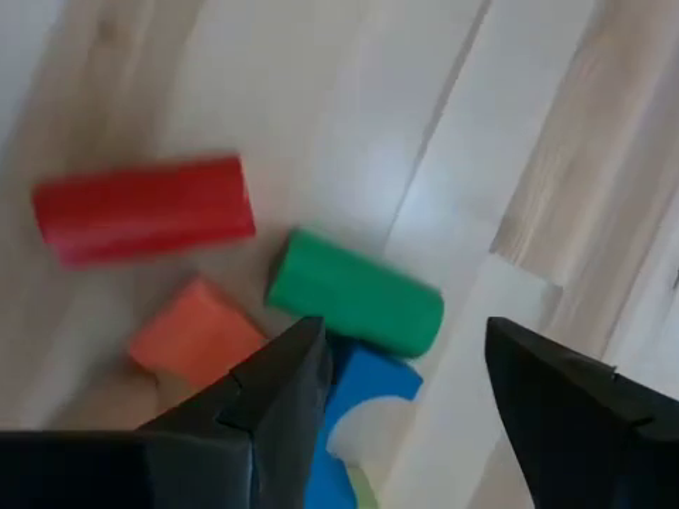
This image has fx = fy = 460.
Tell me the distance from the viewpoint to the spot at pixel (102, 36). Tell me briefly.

Looks like 6.2 inches.

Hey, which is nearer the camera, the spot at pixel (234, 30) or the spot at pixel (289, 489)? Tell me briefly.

the spot at pixel (289, 489)

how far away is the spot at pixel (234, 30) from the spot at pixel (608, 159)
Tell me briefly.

About 6.5 inches, straight-line.

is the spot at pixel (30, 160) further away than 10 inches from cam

no

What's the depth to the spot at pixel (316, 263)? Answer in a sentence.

That's 6.1 inches.

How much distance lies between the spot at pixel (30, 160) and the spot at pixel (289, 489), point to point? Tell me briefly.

Close to 5.6 inches.

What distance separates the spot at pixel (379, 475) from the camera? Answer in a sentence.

That's 7.7 inches.

